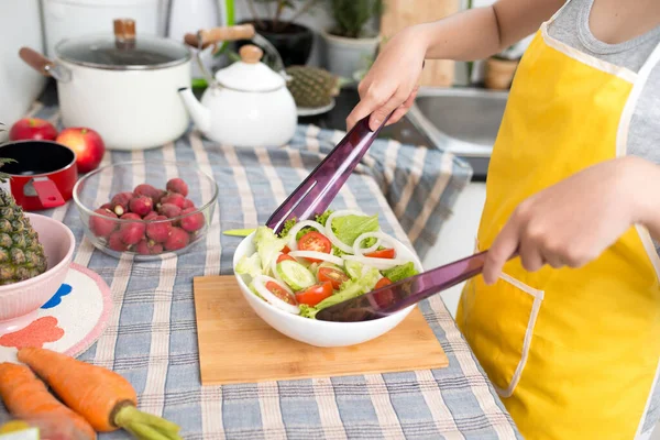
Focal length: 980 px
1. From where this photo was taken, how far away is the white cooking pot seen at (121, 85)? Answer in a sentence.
The distance from the camera to the white cooking pot seen at (121, 85) is 1.59 m.
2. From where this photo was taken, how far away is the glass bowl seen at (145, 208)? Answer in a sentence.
The distance from the camera to the glass bowl seen at (145, 208) is 1.35 m.
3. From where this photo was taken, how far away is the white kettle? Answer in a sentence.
The distance from the camera to the white kettle is 1.67 m.
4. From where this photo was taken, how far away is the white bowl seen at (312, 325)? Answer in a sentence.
The distance from the camera to the white bowl seen at (312, 325) is 1.14 m.
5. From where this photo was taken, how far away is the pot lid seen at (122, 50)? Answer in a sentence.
The distance from the camera to the pot lid seen at (122, 50) is 1.62 m.
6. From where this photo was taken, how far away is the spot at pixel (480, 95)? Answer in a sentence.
The distance from the camera to the spot at pixel (480, 95) is 2.23 m.
